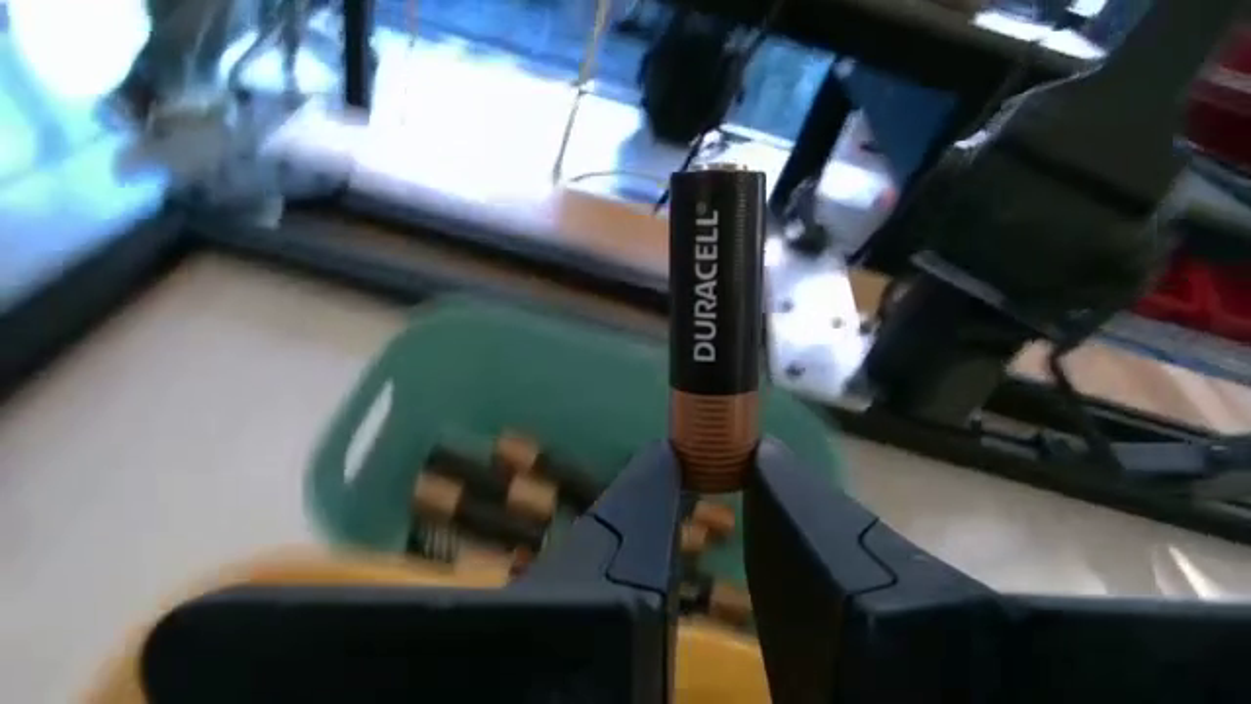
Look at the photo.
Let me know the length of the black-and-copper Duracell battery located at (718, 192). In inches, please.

1.9 in

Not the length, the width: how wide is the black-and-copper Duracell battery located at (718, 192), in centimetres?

1.3 cm

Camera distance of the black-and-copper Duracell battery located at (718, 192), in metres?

0.090 m

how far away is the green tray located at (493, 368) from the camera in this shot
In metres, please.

0.236 m

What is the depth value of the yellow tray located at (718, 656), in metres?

0.162 m

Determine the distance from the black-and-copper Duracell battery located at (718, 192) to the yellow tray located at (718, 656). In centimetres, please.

12.4 cm

